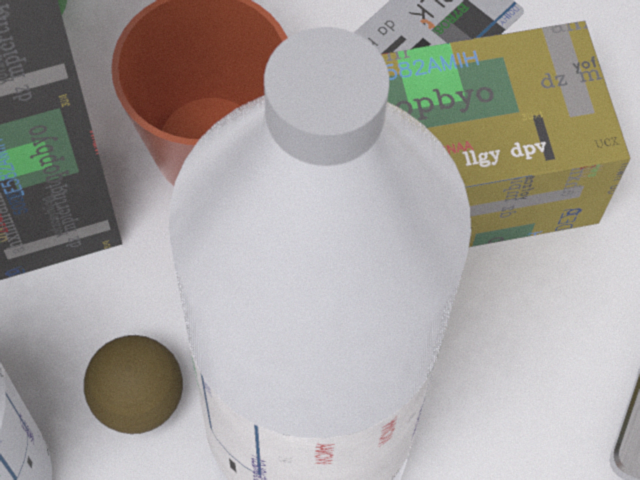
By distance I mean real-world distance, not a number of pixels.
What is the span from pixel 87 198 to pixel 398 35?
0.633ft

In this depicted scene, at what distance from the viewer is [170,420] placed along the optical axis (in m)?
0.622

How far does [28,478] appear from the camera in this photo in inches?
21.98

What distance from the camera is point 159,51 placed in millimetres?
643

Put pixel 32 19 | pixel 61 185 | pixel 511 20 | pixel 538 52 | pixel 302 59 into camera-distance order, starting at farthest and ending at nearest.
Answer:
pixel 511 20
pixel 538 52
pixel 61 185
pixel 32 19
pixel 302 59

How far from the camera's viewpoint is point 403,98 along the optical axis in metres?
0.612

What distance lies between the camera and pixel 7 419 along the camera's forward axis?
51.0cm

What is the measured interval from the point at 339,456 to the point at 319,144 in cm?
17.9

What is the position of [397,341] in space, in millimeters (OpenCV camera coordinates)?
(22, 28, 393)

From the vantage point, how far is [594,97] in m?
0.615

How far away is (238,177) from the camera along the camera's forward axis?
369mm

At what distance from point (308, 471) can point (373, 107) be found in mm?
202

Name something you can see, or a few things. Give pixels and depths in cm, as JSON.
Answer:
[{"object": "ball", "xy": [133, 384], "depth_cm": 58.5}, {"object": "cup", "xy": [190, 70], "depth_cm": 66.5}]

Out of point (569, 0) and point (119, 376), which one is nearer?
point (119, 376)

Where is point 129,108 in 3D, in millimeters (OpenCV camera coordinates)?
(-82, -56, 600)

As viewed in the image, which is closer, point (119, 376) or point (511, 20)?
point (119, 376)

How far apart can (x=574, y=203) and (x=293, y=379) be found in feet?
0.875

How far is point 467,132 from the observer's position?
1.989ft
